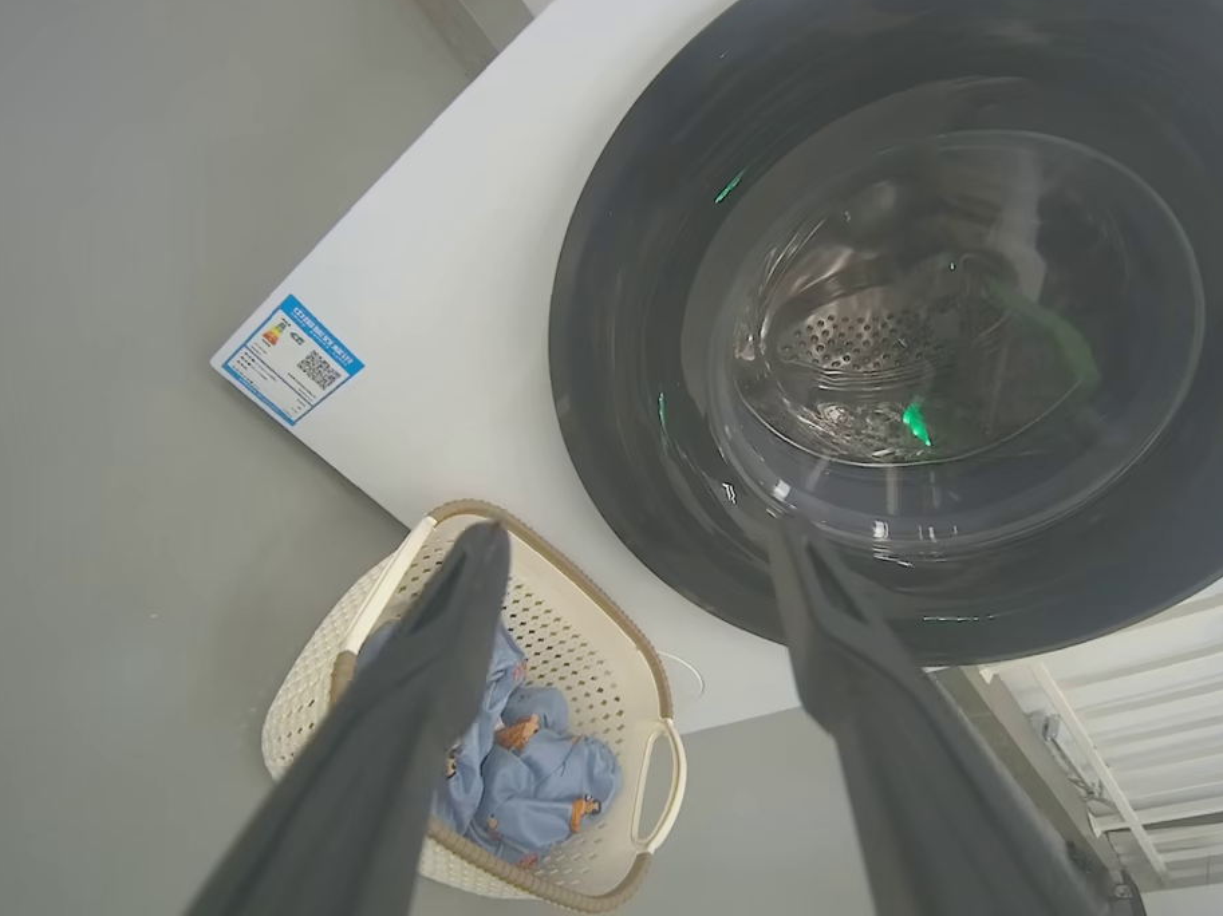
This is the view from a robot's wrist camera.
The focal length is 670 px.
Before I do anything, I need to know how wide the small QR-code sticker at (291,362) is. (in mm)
It's about 67 millimeters across.
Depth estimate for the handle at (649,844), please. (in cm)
48.6 centimeters or so.
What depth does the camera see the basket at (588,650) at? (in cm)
Roughly 59.4 centimeters.
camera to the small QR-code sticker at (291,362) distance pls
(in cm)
Looks like 47.5 centimeters.
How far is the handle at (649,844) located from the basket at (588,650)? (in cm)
It comes to 16.1 centimeters.
